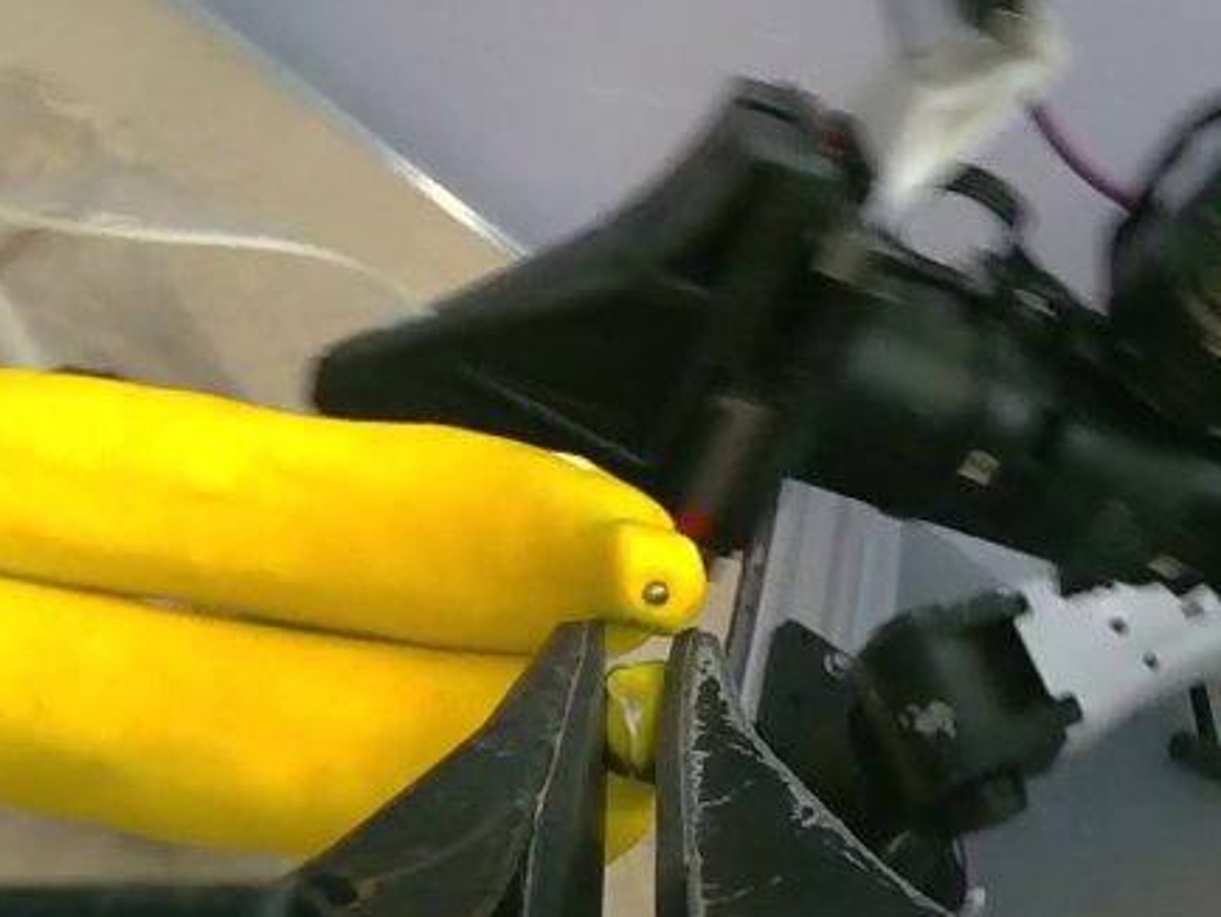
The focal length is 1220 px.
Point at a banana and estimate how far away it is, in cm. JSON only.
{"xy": [417, 533], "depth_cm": 17.5}
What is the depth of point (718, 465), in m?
0.257
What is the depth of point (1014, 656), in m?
0.483
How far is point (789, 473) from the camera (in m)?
0.256
